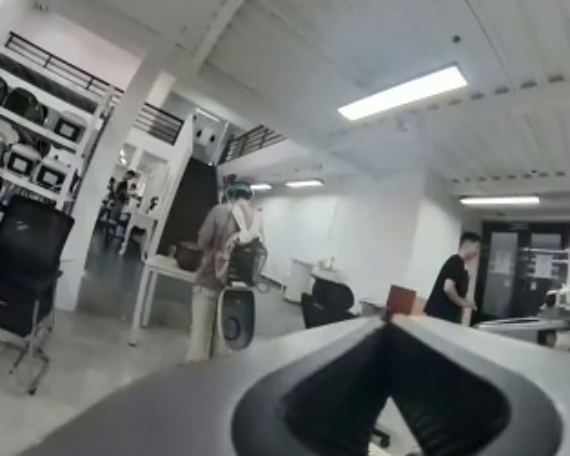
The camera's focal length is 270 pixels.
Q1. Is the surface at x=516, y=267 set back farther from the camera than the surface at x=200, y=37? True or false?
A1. True

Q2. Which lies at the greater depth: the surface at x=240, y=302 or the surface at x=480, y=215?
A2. surface at x=480, y=215

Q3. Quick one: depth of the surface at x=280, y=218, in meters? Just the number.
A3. 6.87

